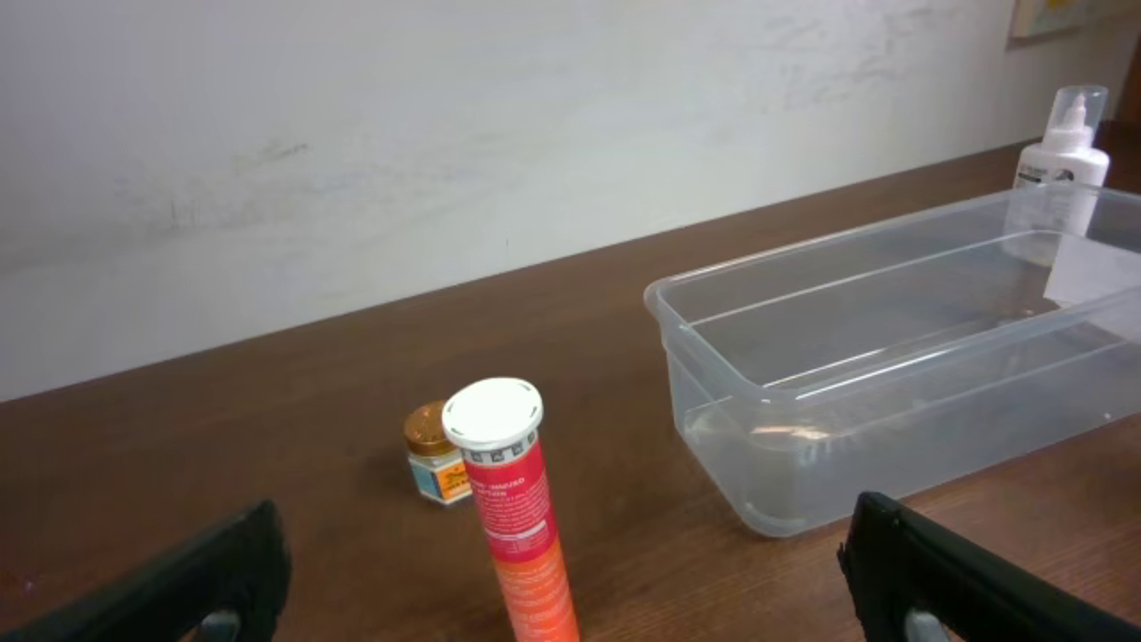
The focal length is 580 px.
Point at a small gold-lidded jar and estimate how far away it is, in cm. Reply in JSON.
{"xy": [434, 453], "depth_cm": 33.1}
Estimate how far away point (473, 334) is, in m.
0.53
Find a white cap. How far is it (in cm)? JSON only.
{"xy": [492, 411], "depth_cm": 18.5}
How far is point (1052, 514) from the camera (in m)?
0.28
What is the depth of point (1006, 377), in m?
0.28
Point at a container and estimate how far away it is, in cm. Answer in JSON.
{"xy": [985, 357], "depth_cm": 25.9}
